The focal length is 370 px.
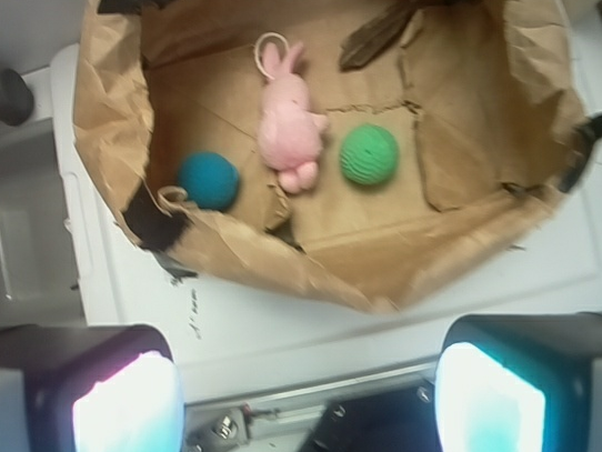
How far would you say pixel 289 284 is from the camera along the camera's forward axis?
0.484 ft

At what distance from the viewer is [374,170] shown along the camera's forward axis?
23.8 cm

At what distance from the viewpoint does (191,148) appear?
0.269 m

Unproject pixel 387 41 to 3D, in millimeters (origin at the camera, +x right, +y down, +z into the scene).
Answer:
(65, -138, 269)

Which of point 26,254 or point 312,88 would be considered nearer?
point 312,88

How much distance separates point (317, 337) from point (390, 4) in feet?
0.824

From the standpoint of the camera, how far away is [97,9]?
0.536 feet

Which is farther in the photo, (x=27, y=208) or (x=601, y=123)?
(x=27, y=208)

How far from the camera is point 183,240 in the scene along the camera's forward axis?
15.7 cm

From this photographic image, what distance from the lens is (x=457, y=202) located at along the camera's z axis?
10.20 inches

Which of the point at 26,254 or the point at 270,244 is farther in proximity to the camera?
the point at 26,254

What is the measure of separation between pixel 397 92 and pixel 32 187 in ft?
1.148

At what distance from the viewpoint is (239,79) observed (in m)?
0.267

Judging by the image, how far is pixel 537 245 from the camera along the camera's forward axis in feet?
0.846

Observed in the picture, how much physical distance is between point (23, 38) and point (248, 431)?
13.47 inches

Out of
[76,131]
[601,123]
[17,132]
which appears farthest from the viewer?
[17,132]

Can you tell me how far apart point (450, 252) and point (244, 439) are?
0.680ft

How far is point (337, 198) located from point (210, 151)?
0.099 meters

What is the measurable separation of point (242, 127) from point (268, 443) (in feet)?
0.767

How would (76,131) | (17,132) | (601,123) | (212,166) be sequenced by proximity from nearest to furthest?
1. (601,123)
2. (76,131)
3. (212,166)
4. (17,132)

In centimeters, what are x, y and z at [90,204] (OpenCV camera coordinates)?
(-16.3, -1.6, 27.6)

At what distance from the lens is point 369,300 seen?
13.5cm

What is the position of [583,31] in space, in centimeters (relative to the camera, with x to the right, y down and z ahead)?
(22.1, -15.2, 26.4)
